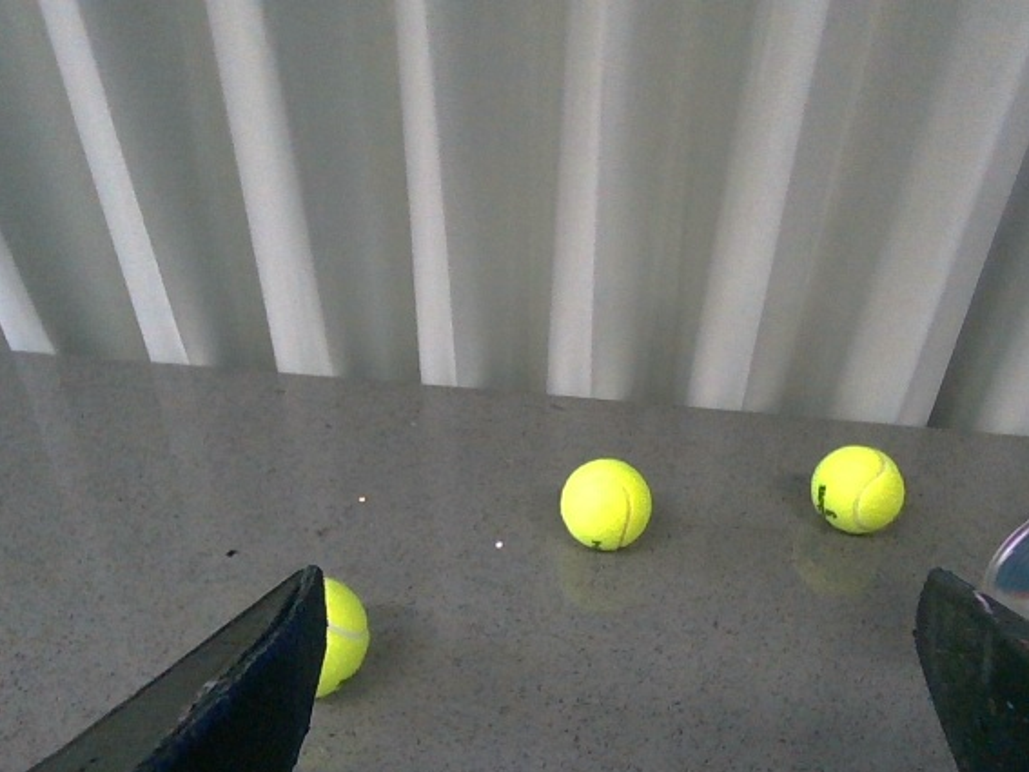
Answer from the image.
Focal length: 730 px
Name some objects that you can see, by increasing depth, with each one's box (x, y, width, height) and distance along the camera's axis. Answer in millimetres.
1. yellow tennis ball: [561, 458, 91, 92]; 513 mm
2. yellow tennis ball: [811, 445, 95, 89]; 544 mm

